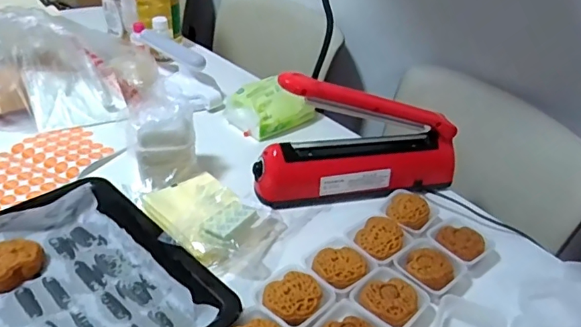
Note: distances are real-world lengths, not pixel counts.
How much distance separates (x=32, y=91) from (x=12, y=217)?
0.287 meters

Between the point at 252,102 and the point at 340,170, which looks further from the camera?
the point at 252,102

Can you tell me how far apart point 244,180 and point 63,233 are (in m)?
0.251

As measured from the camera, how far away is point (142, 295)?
0.545 metres

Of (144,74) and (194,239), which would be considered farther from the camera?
(144,74)

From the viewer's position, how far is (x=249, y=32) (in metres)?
1.176

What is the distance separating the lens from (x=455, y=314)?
0.549 meters

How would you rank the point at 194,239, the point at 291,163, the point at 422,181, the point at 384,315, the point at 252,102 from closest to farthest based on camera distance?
the point at 384,315 → the point at 194,239 → the point at 291,163 → the point at 422,181 → the point at 252,102

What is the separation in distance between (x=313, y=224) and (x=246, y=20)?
681 mm

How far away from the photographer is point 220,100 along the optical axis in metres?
0.887

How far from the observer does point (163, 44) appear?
902 mm

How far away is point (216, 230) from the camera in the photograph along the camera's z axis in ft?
1.939

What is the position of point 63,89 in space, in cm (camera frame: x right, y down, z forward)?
(-36.9, -12.1, 82.7)

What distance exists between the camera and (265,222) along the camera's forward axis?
637mm

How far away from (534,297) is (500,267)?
0.188 ft

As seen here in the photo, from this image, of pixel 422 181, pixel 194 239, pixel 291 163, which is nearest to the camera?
pixel 194 239

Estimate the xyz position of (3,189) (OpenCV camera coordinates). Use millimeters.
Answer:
(-379, 36, 674)

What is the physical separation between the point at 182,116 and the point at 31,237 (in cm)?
23.7

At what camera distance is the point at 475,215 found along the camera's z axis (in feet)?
2.294

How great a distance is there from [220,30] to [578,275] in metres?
0.974

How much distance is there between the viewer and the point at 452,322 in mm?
545

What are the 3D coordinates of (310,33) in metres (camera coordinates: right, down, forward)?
(0.046, -0.278, 1.048)

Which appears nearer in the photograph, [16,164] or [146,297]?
[146,297]
